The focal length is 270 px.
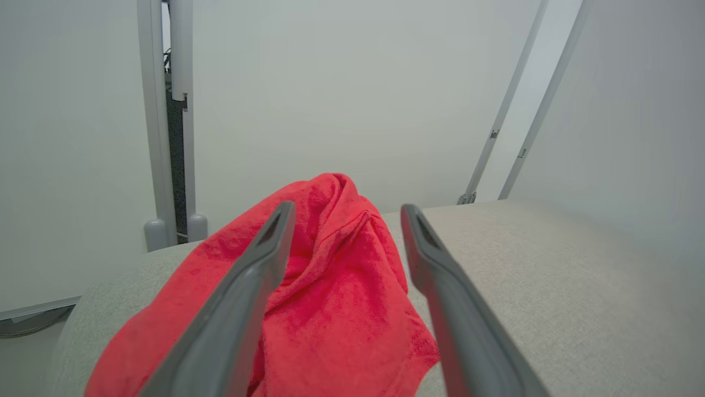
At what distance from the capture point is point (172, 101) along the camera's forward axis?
1.557ft

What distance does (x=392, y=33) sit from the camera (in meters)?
0.641

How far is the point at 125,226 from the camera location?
0.520m

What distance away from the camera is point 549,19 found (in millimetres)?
795

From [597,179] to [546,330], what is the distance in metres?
0.649

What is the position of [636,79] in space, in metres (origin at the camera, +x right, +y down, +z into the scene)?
(0.696, -0.286, 0.612)

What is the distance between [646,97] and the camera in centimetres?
59.7

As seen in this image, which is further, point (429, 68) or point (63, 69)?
point (429, 68)

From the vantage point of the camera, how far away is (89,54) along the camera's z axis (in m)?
0.385

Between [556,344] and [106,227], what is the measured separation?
2.396 ft

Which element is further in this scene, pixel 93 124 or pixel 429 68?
pixel 429 68

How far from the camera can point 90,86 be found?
401mm

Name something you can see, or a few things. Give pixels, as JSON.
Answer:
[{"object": "red cloth", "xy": [341, 286]}]

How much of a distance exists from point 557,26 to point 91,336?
3.979ft

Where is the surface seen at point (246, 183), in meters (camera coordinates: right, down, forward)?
(-0.240, -0.033, 0.623)

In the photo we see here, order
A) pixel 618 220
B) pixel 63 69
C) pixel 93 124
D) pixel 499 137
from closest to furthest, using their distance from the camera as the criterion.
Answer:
pixel 63 69
pixel 93 124
pixel 618 220
pixel 499 137

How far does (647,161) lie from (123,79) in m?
1.110

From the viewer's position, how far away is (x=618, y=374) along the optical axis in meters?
0.258
